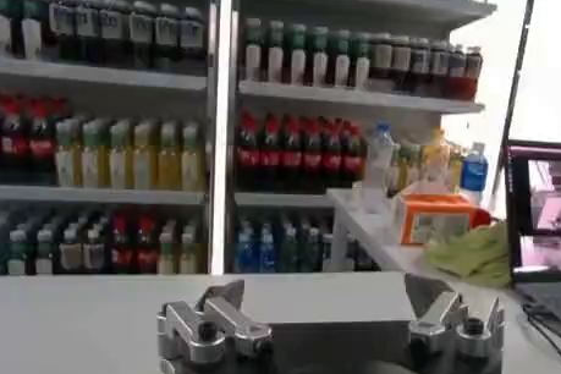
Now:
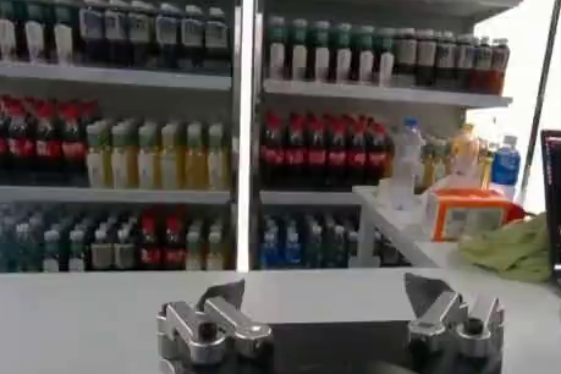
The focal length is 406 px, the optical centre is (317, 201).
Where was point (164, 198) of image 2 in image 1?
[136, 198]
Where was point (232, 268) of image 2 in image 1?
[206, 270]
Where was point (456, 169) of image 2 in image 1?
[427, 174]
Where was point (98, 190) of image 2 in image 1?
[67, 189]
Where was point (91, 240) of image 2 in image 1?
[59, 240]
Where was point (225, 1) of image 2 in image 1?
[200, 1]
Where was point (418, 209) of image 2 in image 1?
[388, 213]
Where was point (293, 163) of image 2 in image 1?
[268, 164]
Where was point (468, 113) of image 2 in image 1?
[443, 118]
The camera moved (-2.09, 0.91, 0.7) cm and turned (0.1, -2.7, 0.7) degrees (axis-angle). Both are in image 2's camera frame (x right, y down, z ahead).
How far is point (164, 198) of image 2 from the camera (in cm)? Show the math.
Match in image 1: (136, 198)
Lens distortion: small
With the camera's turn undone = (136, 198) rotated by (-0.1, 2.7, -0.7) degrees = (158, 201)
Disparity in x = 158 - 164 = -6 px, too small to triangulate
Depth by eye: about 127.0 cm
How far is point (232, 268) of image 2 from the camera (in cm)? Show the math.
Match in image 1: (206, 270)
Lens distortion: small
With the camera's turn undone = (206, 270) rotated by (-0.1, 2.7, -0.7) degrees = (227, 271)
Disparity in x = 227 - 232 = -5 px, too small to triangulate
Depth by eye: about 135.6 cm
